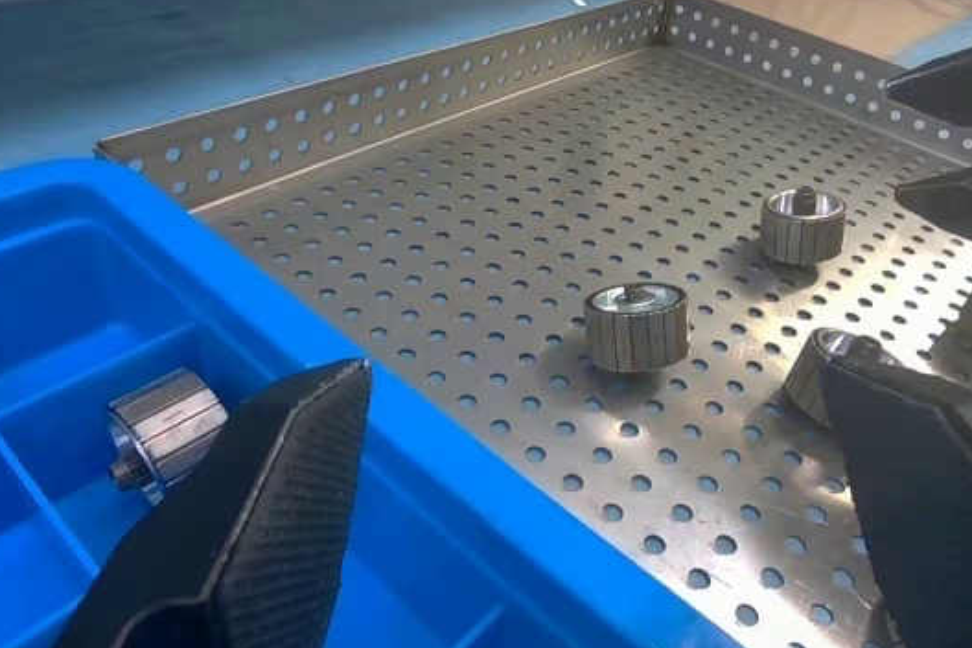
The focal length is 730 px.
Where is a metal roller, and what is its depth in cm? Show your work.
Pixel: (636, 323)
Edge pixels: (586, 327), (687, 327)
Apparent size = 687 - 586 = 101 px
True size ≈ 3.4 cm
Distance from the camera = focal length × true size / apparent size = 730 × 3.4 / 101 = 24.6 cm
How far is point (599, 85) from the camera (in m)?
0.460
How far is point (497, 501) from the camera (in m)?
0.137
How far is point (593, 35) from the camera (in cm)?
46.3
